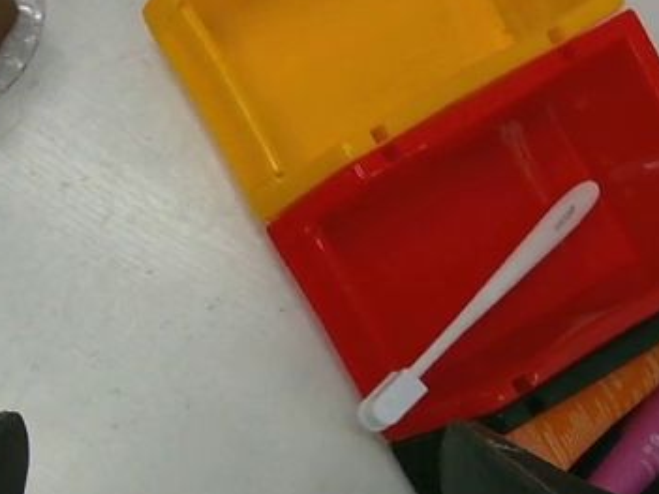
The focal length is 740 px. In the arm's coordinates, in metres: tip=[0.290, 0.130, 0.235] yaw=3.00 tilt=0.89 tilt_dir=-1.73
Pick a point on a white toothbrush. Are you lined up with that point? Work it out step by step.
White toothbrush: pixel (485, 305)
Spot straight below the gripper: (225, 387)
Offset right in the picture ≈ 0.123 m
Offset up in the picture ≈ 0.041 m
Picture right, in the arm's axes = (cos(yaw), sin(yaw)) = (cos(3.00), sin(3.00)) = (-0.990, 0.141)
Picture up, in the arm's axes = (-sin(yaw), cos(yaw)) = (-0.141, -0.990)
Move = offset right × picture right + offset up × picture up = 0.123 × (-0.990, 0.141) + 0.041 × (-0.141, -0.990) = (-0.128, -0.023) m
Goal = tip + move = (0.290, 0.130) + (-0.128, -0.023) = (0.162, 0.107) m
Length of the move = √((-0.128)² + (-0.023)²) = 0.130 m
Lined up (within 0.02 m)? 0.130 ≥ 0.02, so no
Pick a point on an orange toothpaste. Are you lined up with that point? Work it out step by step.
Orange toothpaste: pixel (607, 399)
Spot straight below the gripper: (225, 387)
Offset right in the picture ≈ 0.180 m
Offset up in the picture ≈ -0.004 m
Picture right, in the arm's axes = (cos(yaw), sin(yaw)) = (cos(3.00), sin(3.00)) = (-0.990, 0.141)
Picture up, in the arm's axes = (-sin(yaw), cos(yaw)) = (-0.141, -0.990)
Move = offset right × picture right + offset up × picture up = 0.180 × (-0.990, 0.141) + (-0.004) × (-0.141, -0.990) = (-0.178, 0.029) m
Goal = tip + move = (0.290, 0.130) + (-0.178, 0.029) = (0.112, 0.159) m
Length of the move = √((-0.178)² + 0.029²) = 0.180 m
Lined up (within 0.02 m)? 0.180 ≥ 0.02, so no
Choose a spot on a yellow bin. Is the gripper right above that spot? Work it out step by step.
Yellow bin: pixel (400, 4)
Spot straight below the gripper: (225, 387)
Offset right in the picture ≈ 0.091 m
Offset up in the picture ≈ 0.201 m
Picture right, in the arm's axes = (cos(yaw), sin(yaw)) = (cos(3.00), sin(3.00)) = (-0.990, 0.141)
Picture up, in the arm's axes = (-sin(yaw), cos(yaw)) = (-0.141, -0.990)
Move = offset right × picture right + offset up × picture up = 0.091 × (-0.990, 0.141) + 0.201 × (-0.141, -0.990) = (-0.118, -0.186) m
Goal = tip + move = (0.290, 0.130) + (-0.118, -0.186) = (0.172, -0.056) m
Length of the move = √((-0.118)² + (-0.186)²) = 0.220 m
Lined up (within 0.02 m)? 0.220 ≥ 0.02, so no
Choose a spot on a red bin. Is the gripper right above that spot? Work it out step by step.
Red bin: pixel (626, 136)
Spot straight below the gripper: (225, 387)
Offset right in the picture ≈ 0.188 m
Offset up in the picture ≈ 0.121 m
Picture right, in the arm's axes = (cos(yaw), sin(yaw)) = (cos(3.00), sin(3.00)) = (-0.990, 0.141)
Picture up, in the arm's axes = (-sin(yaw), cos(yaw)) = (-0.141, -0.990)
Move = offset right × picture right + offset up × picture up = 0.188 × (-0.990, 0.141) + 0.121 × (-0.141, -0.990) = (-0.203, -0.093) m
Goal = tip + move = (0.290, 0.130) + (-0.203, -0.093) = (0.087, 0.037) m
Length of the move = √((-0.203)² + (-0.093)²) = 0.223 m
Lined up (within 0.02 m)? 0.223 ≥ 0.02, so no
